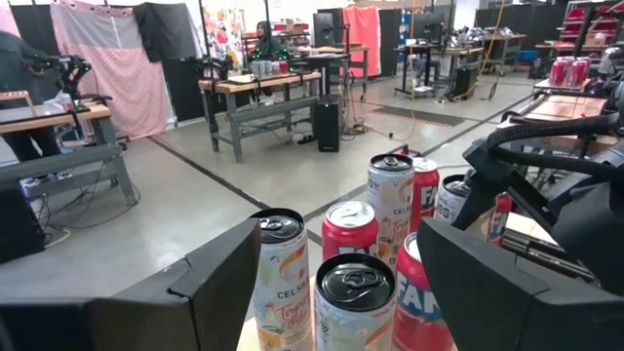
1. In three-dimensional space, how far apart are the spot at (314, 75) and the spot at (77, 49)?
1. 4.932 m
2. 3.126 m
2.
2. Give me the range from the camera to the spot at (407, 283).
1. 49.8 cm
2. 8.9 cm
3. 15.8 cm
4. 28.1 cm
4.
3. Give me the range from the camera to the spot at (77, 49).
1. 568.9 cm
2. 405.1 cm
2.
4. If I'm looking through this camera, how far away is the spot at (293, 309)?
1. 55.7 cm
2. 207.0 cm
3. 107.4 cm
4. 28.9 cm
4.
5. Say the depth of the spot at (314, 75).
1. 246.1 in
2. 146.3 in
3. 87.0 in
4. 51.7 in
2.
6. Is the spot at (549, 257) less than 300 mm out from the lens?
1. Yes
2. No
2.
